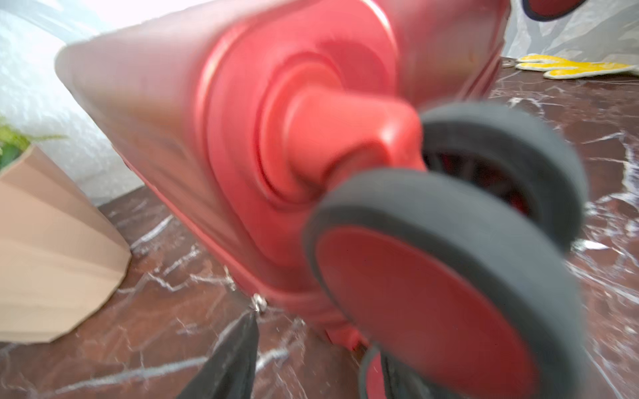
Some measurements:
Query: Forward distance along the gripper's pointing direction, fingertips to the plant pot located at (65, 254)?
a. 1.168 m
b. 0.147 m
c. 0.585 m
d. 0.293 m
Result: b
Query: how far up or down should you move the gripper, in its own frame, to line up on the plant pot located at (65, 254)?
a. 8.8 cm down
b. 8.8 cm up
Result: a
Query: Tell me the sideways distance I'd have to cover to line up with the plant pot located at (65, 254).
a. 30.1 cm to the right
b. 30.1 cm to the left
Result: b
